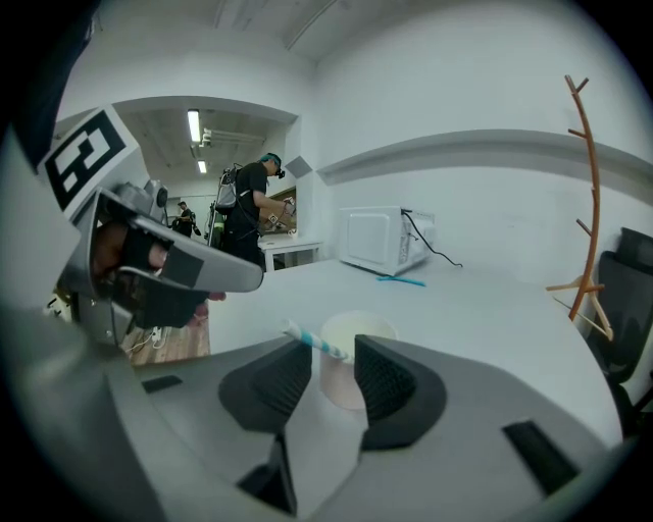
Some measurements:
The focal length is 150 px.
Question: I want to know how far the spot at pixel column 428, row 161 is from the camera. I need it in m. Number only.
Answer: 0.811

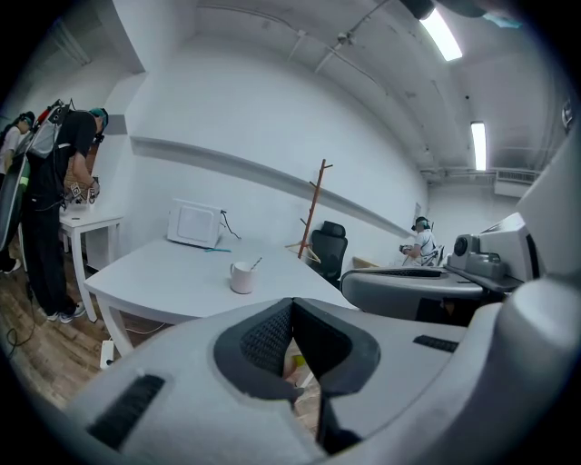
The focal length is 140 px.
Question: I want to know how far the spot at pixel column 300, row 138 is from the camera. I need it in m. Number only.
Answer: 1.304

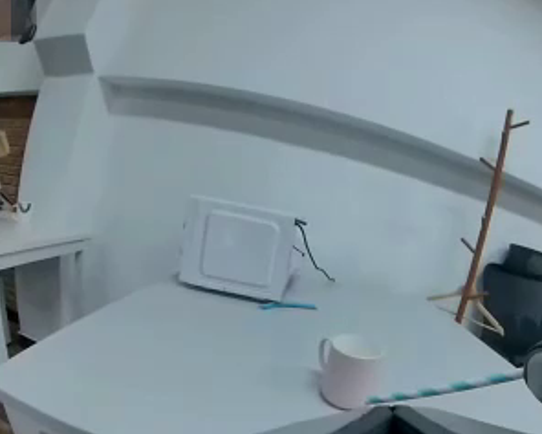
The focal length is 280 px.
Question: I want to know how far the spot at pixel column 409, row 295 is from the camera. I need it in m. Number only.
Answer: 1.113

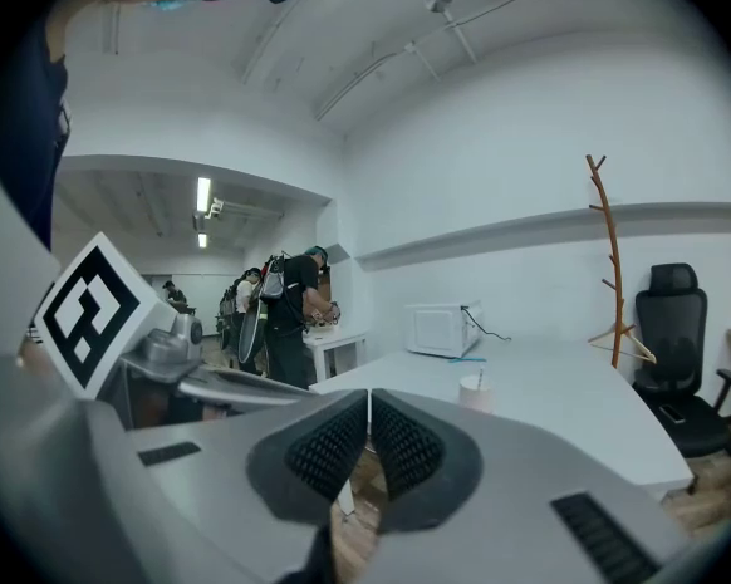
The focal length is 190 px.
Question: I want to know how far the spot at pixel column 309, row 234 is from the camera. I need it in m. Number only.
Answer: 2.705

